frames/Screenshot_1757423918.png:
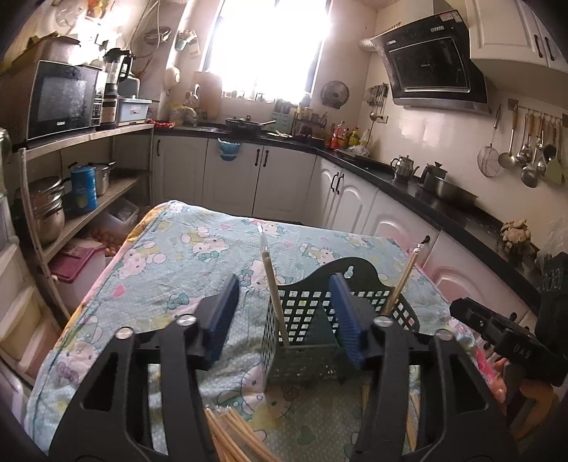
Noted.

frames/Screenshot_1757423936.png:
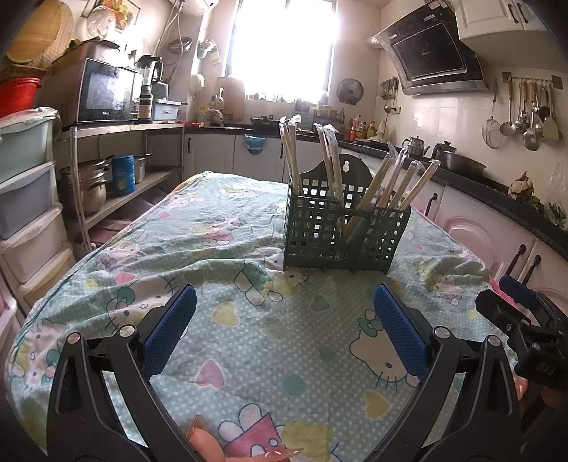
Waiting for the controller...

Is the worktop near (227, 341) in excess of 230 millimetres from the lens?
No
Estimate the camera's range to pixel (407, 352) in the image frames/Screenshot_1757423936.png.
Looks like 67 millimetres.
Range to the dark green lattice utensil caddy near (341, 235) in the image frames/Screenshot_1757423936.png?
Looks like 293 millimetres.
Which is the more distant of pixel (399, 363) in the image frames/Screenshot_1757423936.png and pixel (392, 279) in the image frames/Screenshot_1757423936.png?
pixel (392, 279) in the image frames/Screenshot_1757423936.png
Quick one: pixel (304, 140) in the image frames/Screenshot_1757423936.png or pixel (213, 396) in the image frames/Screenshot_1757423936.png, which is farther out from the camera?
Pixel (304, 140) in the image frames/Screenshot_1757423936.png is deeper.
